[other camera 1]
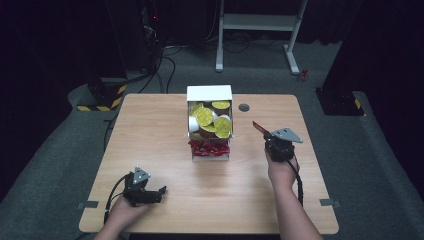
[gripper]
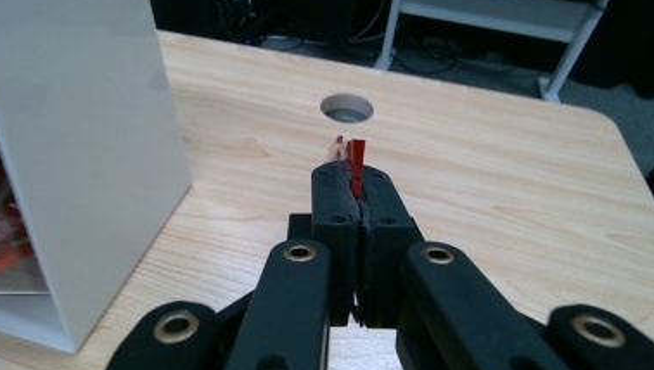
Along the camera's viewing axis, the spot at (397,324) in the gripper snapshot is 3.3 inches out.
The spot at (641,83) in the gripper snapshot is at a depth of 71.9 inches.
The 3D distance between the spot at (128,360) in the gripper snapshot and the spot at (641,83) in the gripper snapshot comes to 94.4 inches.
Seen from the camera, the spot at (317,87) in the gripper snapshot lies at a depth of 14.7 inches.
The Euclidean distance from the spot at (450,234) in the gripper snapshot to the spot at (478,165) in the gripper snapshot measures 3.3 inches.
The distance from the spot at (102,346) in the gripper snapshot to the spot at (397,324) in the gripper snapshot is 6.7 inches.
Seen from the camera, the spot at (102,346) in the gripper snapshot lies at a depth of 7.3 inches.
